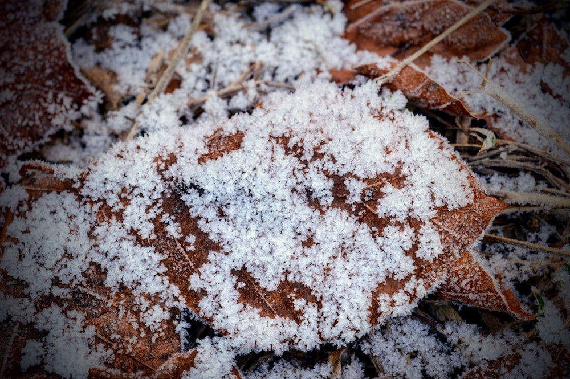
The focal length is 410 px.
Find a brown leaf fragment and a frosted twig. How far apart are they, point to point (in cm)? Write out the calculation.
Brown leaf fragment: at (420, 89), depth ≈ 8.6 cm
Frosted twig: at (272, 19), depth ≈ 10.4 cm
Gap in the image plane ≈ 3.9 cm
Depth gap = 10.4 - 8.6 = 1.8 cm
Straight-line distance = sqrt(gap in the image plane^2 + depth gap^2) = sqrt(3.9^2 + 1.8^2) = 4.3 cm
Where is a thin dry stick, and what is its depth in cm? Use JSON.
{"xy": [237, 88], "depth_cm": 9.6}
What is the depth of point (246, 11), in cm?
10.7
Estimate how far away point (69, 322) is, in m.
0.074
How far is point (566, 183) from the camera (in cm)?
8.7
